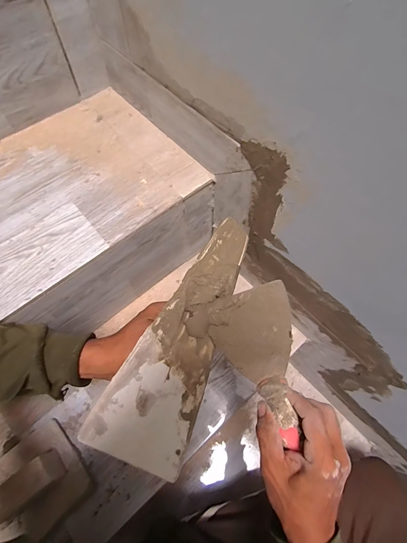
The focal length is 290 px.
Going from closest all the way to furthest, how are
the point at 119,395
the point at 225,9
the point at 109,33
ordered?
1. the point at 119,395
2. the point at 109,33
3. the point at 225,9

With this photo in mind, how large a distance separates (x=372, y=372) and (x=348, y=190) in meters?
0.44

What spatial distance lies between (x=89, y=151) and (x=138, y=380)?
0.35 metres

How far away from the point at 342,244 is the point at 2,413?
2.622ft

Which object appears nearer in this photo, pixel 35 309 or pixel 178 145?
pixel 35 309

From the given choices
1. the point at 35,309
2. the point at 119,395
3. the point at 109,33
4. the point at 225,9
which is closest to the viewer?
the point at 119,395

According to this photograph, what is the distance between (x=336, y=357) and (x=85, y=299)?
1.364ft

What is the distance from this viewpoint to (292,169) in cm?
31.0

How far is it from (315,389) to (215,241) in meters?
0.50

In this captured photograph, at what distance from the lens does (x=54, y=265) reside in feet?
1.21

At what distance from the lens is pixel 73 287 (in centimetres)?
39.1

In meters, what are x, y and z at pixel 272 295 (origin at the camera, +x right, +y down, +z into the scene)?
(0.071, 0.025, 0.301)

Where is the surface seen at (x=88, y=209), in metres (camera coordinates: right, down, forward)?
(-0.158, -0.085, 0.405)

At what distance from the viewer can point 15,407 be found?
1.572 ft

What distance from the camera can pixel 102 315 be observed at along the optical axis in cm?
50.5

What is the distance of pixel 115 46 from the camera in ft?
1.37

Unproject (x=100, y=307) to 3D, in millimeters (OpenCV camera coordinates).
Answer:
(-168, 58, 481)

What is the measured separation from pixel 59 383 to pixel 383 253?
0.71m

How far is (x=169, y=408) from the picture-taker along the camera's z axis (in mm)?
287

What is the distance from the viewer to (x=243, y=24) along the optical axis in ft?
2.24

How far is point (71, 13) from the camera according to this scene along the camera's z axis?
1.299 feet

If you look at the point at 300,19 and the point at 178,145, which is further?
the point at 300,19

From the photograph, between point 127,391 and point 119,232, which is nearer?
point 127,391
